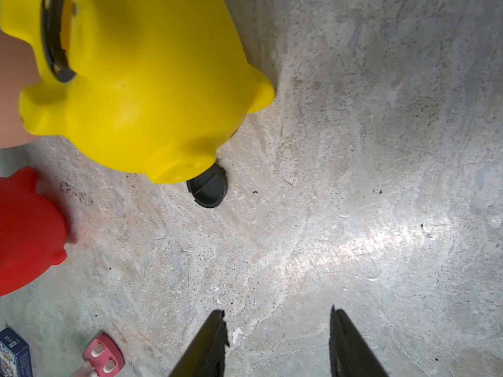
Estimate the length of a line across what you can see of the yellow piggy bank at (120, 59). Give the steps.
Physical size ~ 10.4 cm
Edges: (21, 116), (223, 1)
Size in the image = sqrt((223 - 21)**2 + (116 - 1)**2) = 232 px
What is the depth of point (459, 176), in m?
0.152
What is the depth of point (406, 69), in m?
0.148
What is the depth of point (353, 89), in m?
0.161
